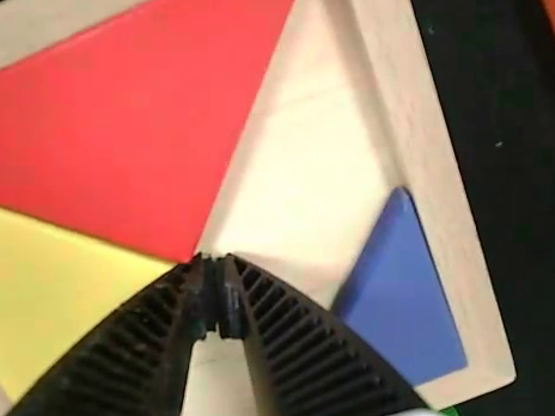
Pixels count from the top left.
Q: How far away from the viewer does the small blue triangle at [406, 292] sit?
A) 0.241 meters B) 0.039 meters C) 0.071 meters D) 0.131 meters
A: D
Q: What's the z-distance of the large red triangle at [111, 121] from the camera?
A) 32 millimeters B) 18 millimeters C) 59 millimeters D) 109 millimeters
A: D
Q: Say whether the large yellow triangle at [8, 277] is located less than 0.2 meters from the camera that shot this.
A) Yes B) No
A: A
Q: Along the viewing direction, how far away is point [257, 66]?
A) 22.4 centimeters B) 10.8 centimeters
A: B
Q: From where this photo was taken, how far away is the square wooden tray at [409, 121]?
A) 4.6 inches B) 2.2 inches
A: A
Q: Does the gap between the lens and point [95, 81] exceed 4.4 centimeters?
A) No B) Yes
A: B
